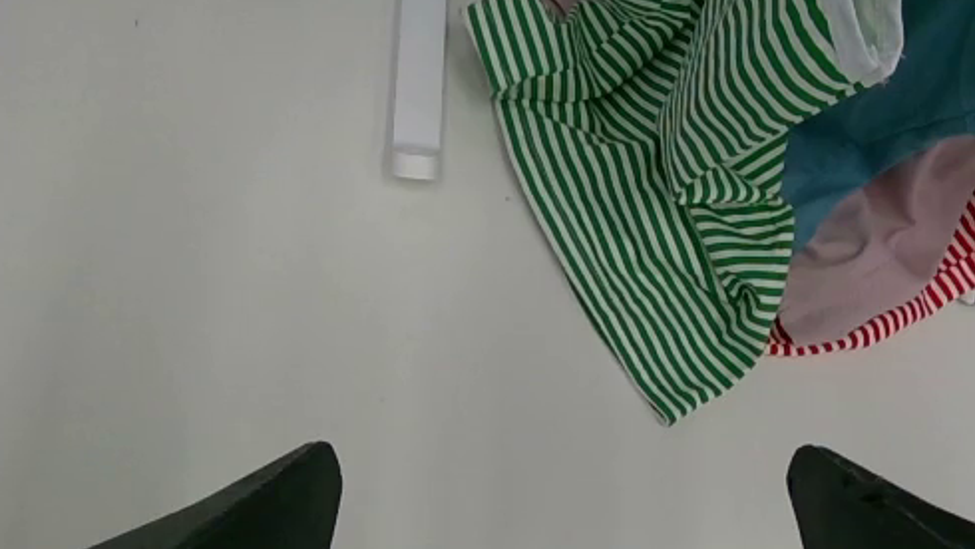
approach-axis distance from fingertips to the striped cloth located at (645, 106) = 38.4 cm
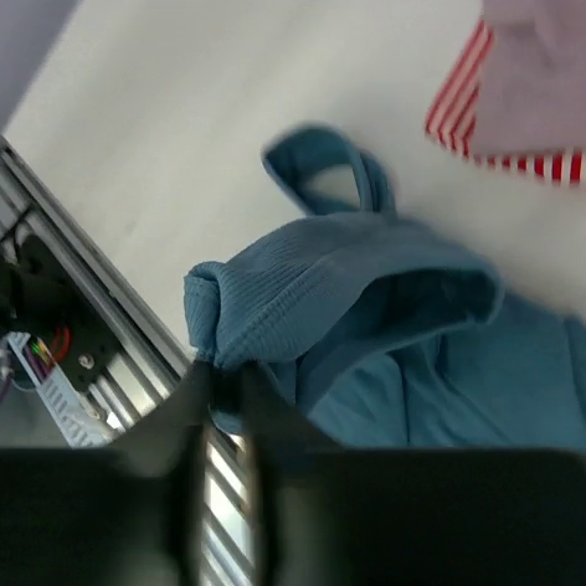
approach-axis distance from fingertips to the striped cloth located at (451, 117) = 23.8 cm
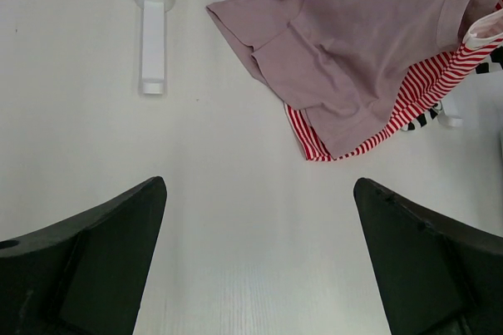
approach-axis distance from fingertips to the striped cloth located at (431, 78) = 29.4 cm
